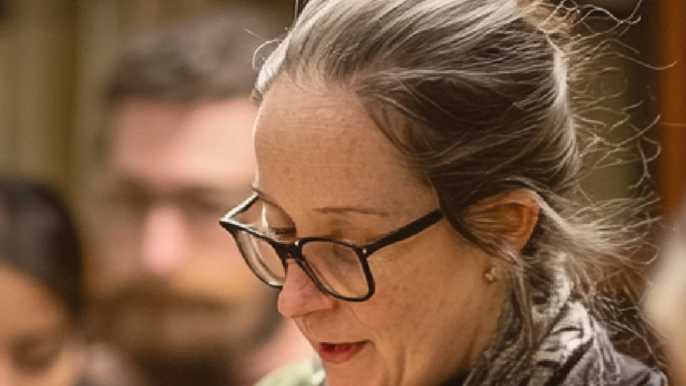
Seen from the camera, the black-framed eyeglasses seen at (317, 255) lies at a depth of 1.9 meters.
